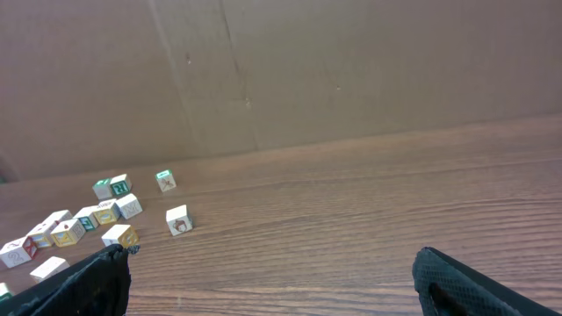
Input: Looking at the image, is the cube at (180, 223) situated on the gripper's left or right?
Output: left
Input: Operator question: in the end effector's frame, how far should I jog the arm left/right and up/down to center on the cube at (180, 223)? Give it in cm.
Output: left: 14.7 cm; down: 19.3 cm
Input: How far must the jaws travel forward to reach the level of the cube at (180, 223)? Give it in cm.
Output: 26.9 cm
